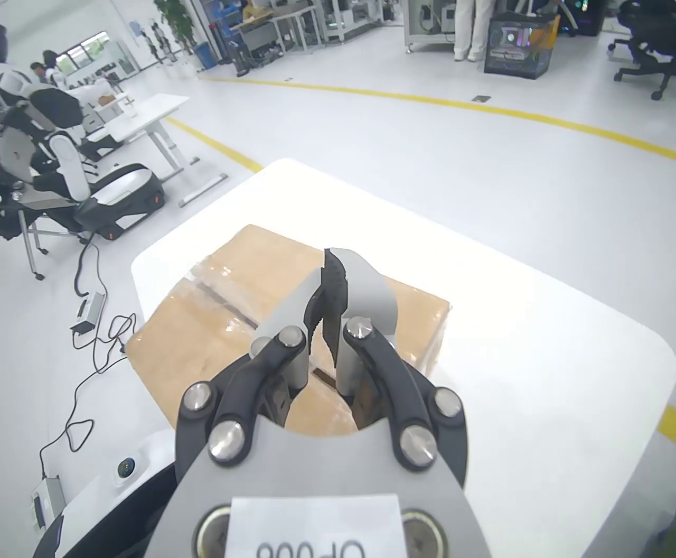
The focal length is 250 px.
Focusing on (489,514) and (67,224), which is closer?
(489,514)

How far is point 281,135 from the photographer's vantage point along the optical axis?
2335mm

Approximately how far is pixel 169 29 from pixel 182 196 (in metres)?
4.854

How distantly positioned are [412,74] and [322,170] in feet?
5.654

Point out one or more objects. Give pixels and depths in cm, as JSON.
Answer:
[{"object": "box", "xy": [211, 318], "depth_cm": 30.2}]

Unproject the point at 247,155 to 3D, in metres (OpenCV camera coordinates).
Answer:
(-0.711, -1.021, 2.250)

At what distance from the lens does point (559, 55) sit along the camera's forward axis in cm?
208.7

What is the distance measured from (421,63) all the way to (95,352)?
3787 millimetres

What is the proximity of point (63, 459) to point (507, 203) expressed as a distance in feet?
8.054

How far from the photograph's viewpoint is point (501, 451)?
27.6 cm

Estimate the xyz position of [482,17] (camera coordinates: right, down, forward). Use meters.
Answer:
(1.418, -2.281, 2.046)

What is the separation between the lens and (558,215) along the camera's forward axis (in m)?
1.160

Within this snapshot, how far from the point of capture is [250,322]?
0.931ft

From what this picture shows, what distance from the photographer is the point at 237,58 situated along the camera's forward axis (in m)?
4.082

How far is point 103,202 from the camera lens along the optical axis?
5.811 ft

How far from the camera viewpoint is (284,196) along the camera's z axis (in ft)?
2.312

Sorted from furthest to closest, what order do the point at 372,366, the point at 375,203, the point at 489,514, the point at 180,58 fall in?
the point at 180,58, the point at 375,203, the point at 489,514, the point at 372,366

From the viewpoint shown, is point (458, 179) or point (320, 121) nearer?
point (458, 179)
